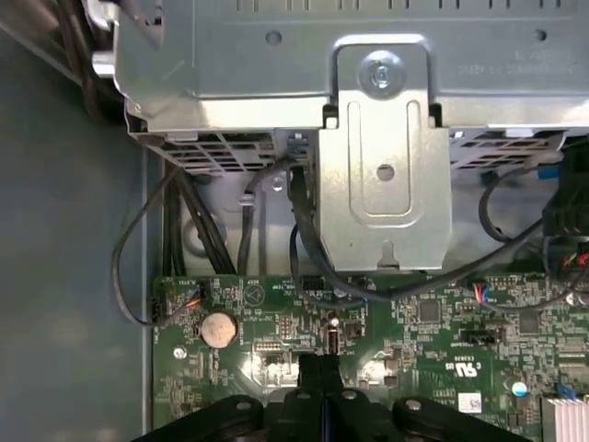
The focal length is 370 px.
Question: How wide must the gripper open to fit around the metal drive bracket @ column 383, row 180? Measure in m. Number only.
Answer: 0.048

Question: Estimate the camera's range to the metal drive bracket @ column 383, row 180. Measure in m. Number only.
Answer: 0.134

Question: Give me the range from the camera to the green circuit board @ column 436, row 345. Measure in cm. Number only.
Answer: 21.1

